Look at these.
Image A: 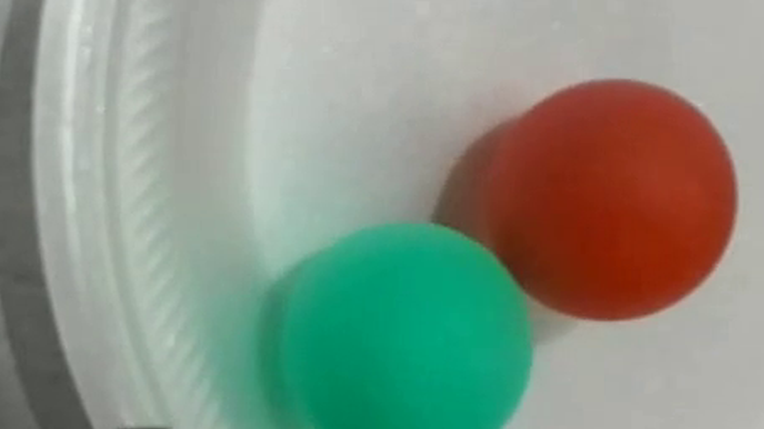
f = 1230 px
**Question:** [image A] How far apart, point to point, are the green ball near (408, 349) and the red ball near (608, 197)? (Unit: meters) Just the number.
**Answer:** 0.039

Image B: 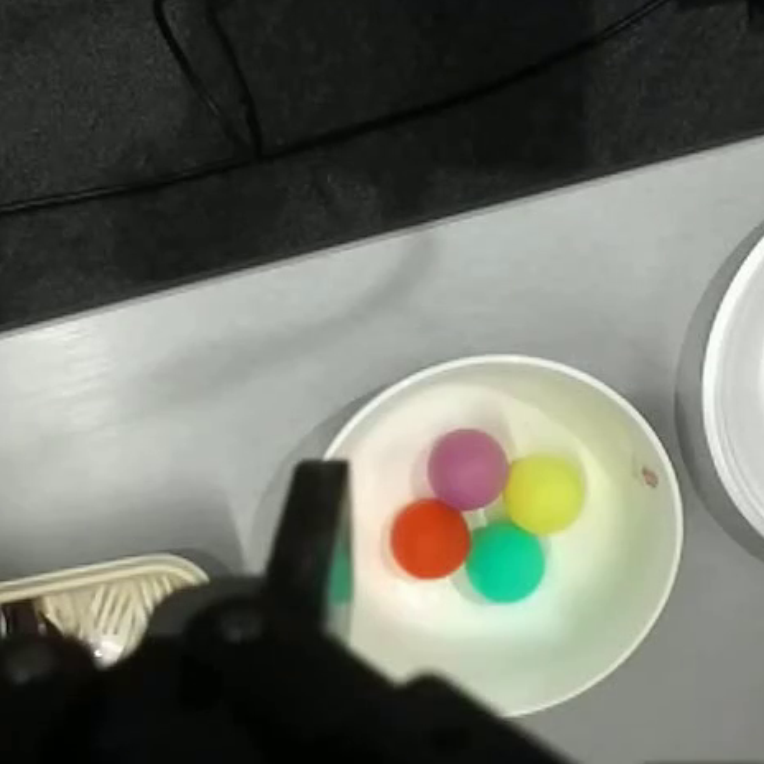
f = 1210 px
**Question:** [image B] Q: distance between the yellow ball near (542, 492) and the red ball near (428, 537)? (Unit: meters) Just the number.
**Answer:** 0.064

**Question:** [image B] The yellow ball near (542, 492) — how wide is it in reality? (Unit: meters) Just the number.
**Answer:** 0.039

